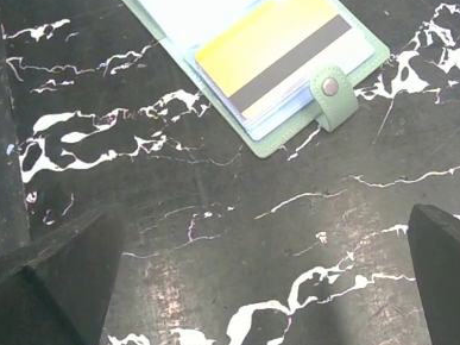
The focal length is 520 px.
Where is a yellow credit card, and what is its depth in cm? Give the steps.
Position in the image: (294, 36)
Edge pixels: (226, 95), (336, 10)
Span in the image = √((336 − 226)² + (95 − 10)²) = 139 px
Actual span ≈ 8.6 cm
Depth = focal length × actual span / span in the image = 520 × 8.6 / 139 = 32.2 cm
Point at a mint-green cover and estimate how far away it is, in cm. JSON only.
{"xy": [262, 146], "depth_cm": 30.0}
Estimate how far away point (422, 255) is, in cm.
13.6
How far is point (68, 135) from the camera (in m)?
0.314
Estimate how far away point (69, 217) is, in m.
0.300
